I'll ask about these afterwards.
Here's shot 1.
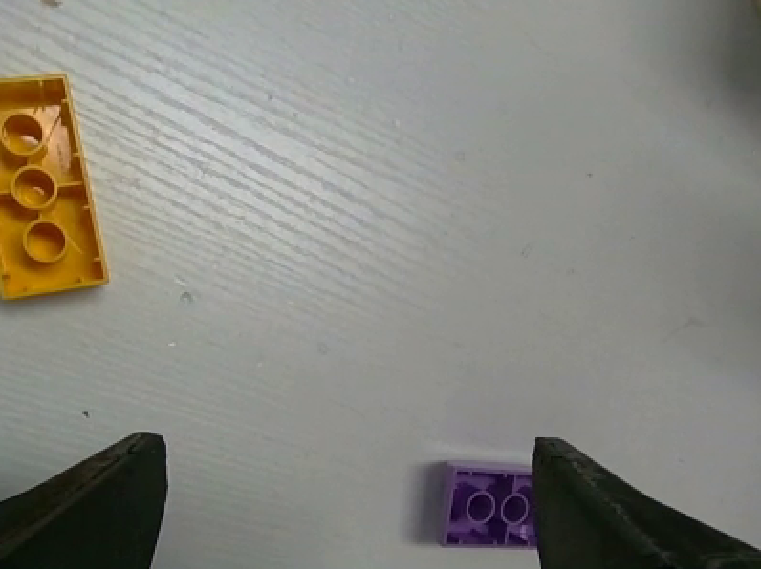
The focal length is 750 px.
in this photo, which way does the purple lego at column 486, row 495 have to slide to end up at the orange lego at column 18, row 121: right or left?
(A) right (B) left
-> (B)
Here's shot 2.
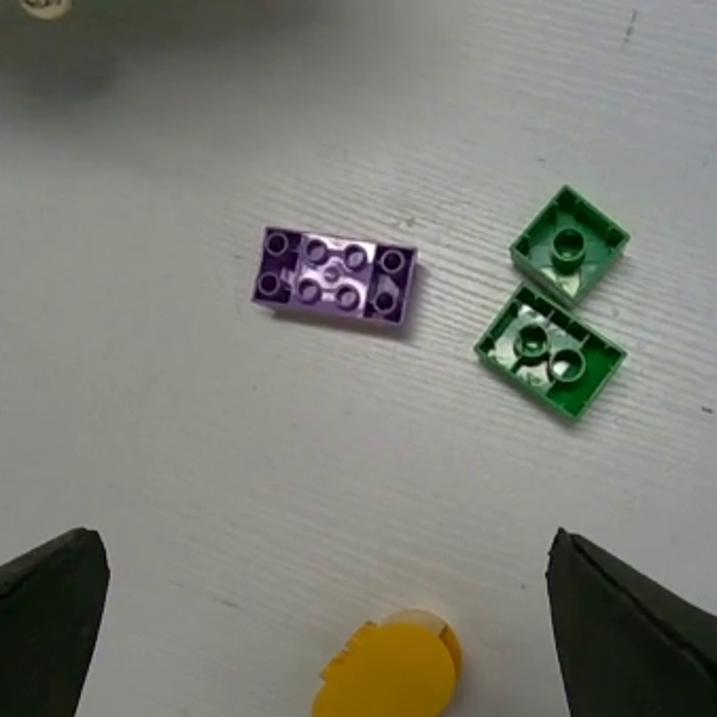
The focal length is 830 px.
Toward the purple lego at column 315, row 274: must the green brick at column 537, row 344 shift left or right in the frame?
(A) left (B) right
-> (A)
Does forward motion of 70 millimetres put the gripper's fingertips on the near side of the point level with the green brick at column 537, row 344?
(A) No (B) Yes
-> (B)
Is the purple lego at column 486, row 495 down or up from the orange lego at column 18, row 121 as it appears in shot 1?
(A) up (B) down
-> (B)
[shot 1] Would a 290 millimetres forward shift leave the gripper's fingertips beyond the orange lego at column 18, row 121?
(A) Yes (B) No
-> (A)
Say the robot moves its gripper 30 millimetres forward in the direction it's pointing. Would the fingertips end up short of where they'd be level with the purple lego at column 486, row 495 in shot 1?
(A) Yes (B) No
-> (A)
